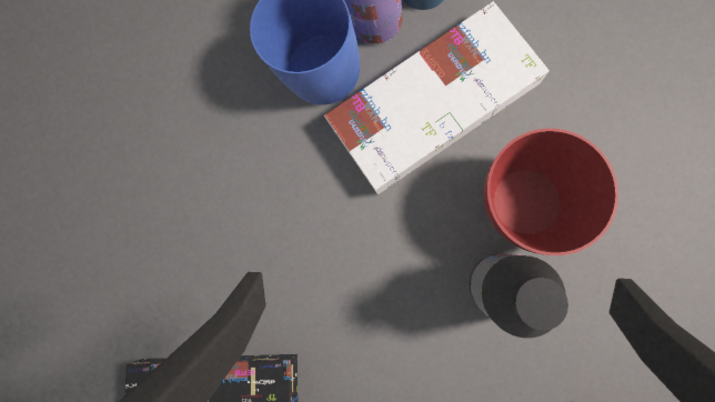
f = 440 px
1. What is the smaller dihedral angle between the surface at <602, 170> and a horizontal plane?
88°
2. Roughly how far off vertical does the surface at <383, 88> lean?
90°
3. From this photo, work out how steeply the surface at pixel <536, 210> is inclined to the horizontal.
0°
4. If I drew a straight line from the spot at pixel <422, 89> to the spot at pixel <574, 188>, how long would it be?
157 millimetres
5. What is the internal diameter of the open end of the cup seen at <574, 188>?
90 millimetres
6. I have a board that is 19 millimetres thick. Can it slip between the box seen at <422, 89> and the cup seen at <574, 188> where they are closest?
yes
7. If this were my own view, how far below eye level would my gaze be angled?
80°
